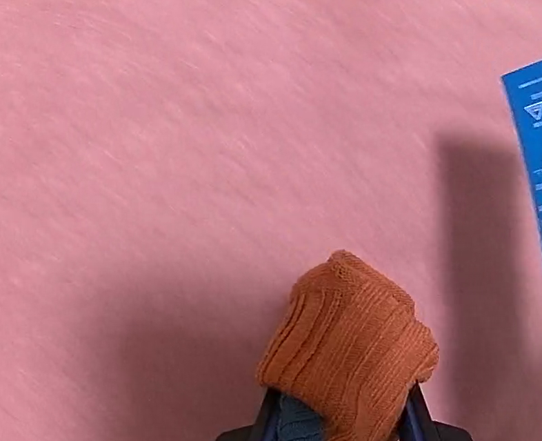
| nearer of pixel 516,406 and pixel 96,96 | pixel 96,96 |
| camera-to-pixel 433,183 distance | 8.0 in |
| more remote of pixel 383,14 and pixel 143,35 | pixel 383,14 |
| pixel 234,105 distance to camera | 7.2 in |
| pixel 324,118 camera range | 7.5 in |
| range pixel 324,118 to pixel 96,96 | 4.0 in |
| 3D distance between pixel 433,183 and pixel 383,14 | 3.8 in |
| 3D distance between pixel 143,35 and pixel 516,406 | 11.4 in |
